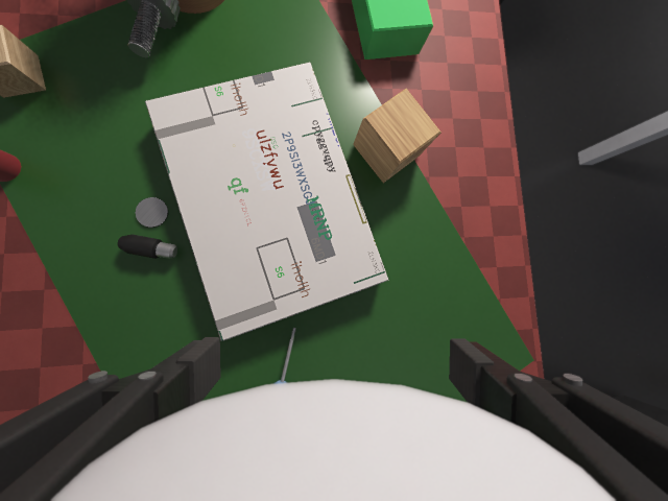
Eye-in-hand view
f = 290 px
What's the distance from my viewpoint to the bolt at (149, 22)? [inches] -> It's roughly 9.4 in from the lens.
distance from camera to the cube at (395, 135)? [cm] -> That's 22.9 cm.
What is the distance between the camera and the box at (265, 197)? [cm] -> Somewhere near 23.2 cm.
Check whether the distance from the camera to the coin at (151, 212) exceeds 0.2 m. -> yes
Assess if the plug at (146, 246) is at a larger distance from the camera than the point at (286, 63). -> no
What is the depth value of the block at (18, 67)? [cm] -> Close to 22.2 cm.
